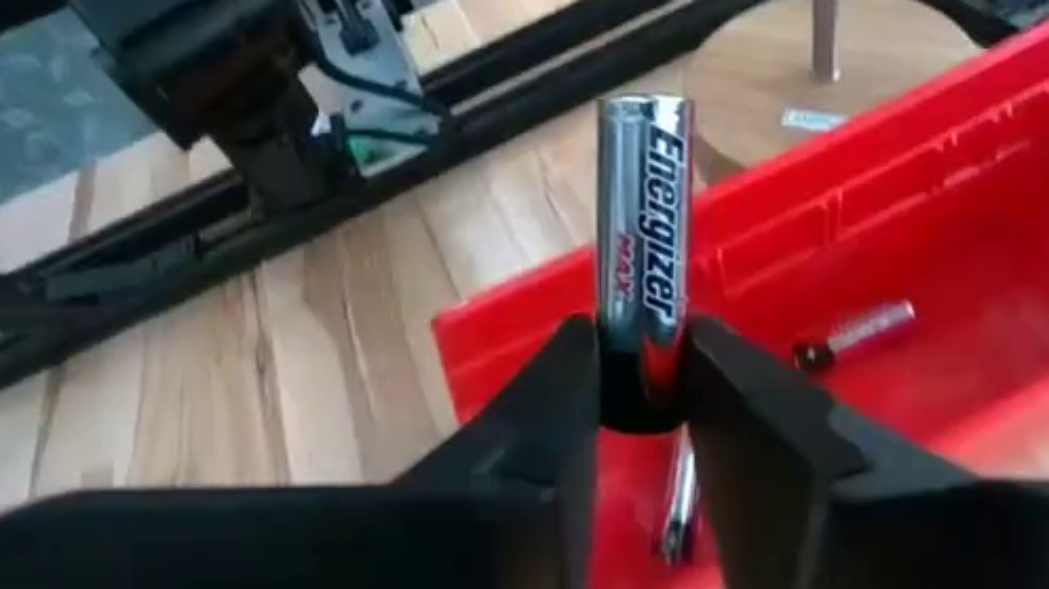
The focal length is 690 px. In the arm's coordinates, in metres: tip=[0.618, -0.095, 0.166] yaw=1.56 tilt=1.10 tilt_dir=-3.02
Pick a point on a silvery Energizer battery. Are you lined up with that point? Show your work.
Silvery Energizer battery: at (640, 237)
Where the gripper would land, going straight down: (655, 348)
Offset right in the image ≈ 0.002 m
Offset up in the image ≈ 0.005 m
Image right, in the arm's axes = (cos(yaw), sin(yaw)) = (cos(1.56), sin(1.56)) = (0.011, 1.000)
Image up, in the arm's axes = (-sin(yaw), cos(yaw)) = (-1.000, 0.011)
Move = offset right · image right + offset up · image up = 0.002 · (0.011, 1.000) + 0.005 · (-1.000, 0.011) = (-0.005, 0.002) m
Target = tip + move = (0.618, -0.095) + (-0.005, 0.002) = (0.613, -0.093) m
Distance to move = √((-0.005)² + 0.002²) = 0.005 m
Lined up (within 0.02 m)? 0.005 < 0.02, so yes
